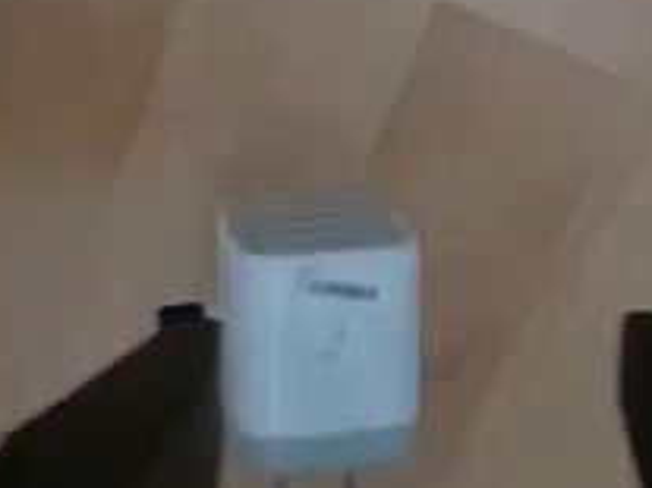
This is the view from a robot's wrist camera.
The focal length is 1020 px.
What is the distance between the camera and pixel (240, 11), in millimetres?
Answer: It's roughly 193 mm from the lens.
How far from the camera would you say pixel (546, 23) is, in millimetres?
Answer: About 206 mm from the camera.
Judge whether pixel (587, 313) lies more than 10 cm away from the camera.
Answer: yes
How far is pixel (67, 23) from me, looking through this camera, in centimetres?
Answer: Close to 18.6 cm.
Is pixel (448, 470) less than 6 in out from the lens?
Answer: no
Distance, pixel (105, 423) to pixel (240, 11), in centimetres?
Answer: approx 12.9 cm
